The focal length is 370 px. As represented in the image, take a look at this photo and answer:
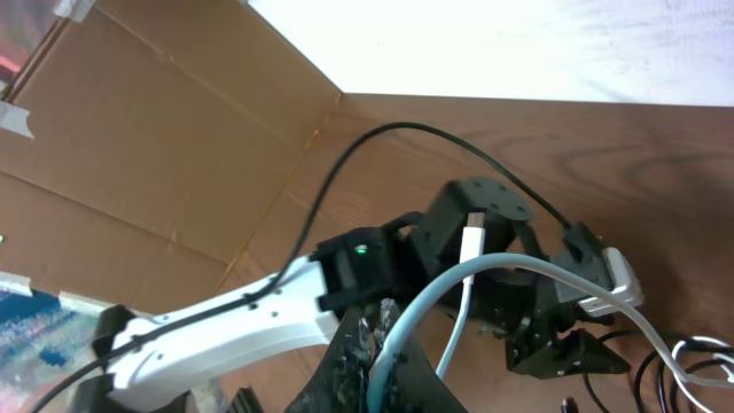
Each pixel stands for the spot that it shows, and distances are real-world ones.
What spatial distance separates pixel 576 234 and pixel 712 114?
0.307 metres

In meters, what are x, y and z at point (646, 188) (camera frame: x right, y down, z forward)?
(0.347, -0.020, 0.453)

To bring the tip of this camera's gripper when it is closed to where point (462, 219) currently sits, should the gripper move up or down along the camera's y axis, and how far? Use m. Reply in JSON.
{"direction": "up", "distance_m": 0.024}

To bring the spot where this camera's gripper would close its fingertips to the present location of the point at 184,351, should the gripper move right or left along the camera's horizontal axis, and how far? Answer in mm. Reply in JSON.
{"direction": "left", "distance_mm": 132}

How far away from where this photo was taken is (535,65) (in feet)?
1.825

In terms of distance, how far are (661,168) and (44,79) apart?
107.3cm

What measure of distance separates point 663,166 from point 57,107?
1063 millimetres

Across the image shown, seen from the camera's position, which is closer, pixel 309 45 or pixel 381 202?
pixel 381 202

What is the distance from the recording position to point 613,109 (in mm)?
529

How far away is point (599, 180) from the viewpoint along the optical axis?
0.496 m

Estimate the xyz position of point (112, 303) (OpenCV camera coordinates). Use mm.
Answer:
(-627, 247, 923)

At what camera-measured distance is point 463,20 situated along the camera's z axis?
0.552 meters

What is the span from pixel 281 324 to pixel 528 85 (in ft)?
1.785

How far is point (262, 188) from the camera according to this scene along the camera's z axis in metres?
1.062

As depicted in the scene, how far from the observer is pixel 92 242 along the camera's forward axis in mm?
862

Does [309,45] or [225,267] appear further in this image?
[225,267]

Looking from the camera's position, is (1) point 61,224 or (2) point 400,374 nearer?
(2) point 400,374

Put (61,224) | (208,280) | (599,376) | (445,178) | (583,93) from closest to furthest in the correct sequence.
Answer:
(599,376), (583,93), (445,178), (61,224), (208,280)

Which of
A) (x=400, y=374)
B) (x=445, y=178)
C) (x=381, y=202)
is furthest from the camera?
(x=381, y=202)

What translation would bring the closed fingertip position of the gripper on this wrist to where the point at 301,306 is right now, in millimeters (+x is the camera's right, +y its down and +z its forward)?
(-46, 41, 183)

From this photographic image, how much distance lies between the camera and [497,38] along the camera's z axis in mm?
549

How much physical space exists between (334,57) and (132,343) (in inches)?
31.69

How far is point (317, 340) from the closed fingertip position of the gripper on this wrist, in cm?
20.7

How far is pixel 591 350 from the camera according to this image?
0.990 ft

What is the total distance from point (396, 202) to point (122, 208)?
65.3 cm

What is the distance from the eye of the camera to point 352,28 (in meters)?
0.746

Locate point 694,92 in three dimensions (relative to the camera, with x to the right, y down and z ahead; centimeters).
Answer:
(39.9, -13.6, 44.4)
